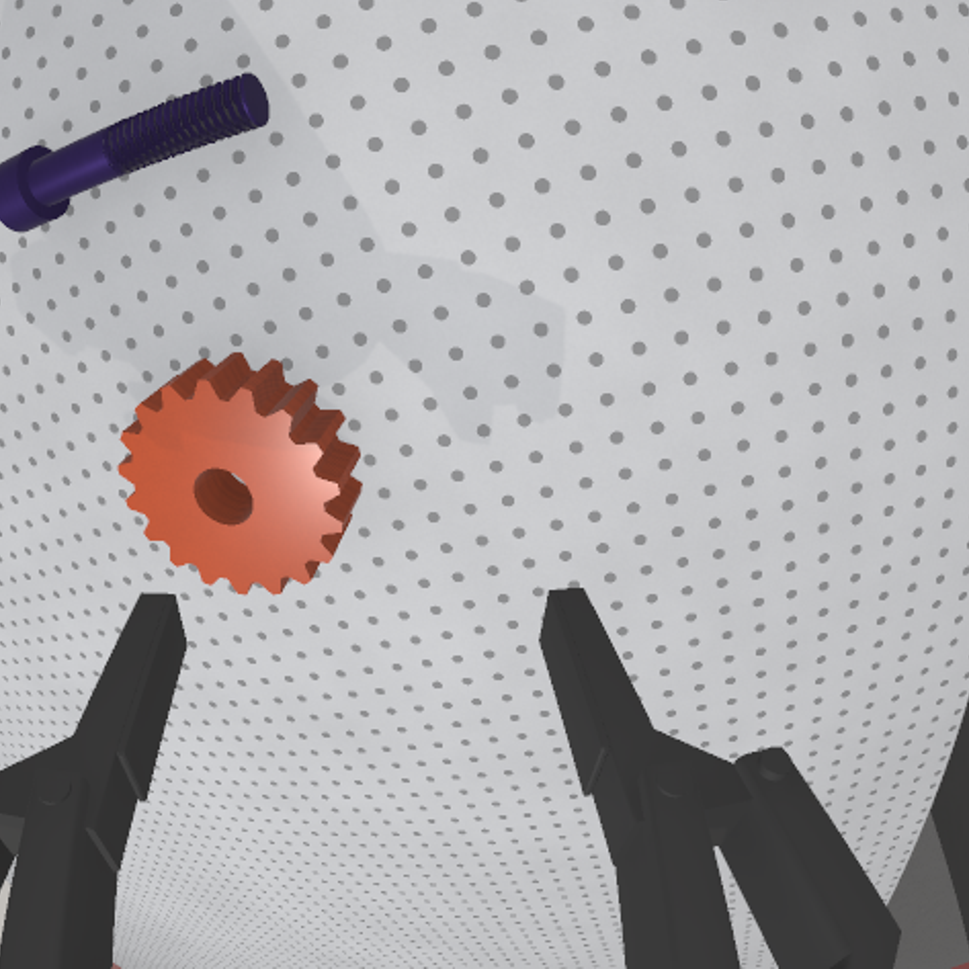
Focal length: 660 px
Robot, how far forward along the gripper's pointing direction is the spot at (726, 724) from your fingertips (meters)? 0.029 meters.
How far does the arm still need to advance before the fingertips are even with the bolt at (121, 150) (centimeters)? Around 5.2 centimeters to go.
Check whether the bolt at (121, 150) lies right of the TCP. nope
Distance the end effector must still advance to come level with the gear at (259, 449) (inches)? 1.7 inches or so.
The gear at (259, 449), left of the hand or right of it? From what I can see, left.
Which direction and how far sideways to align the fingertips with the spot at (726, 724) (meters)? Estimate: 0.108 meters to the right.
